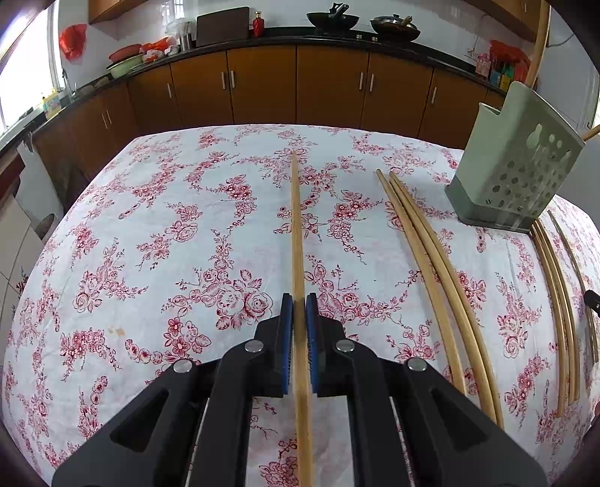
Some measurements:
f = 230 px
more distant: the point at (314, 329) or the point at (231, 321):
the point at (231, 321)
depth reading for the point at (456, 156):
24.7 centimetres
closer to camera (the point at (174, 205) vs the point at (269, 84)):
the point at (174, 205)
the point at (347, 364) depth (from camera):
6.9 centimetres
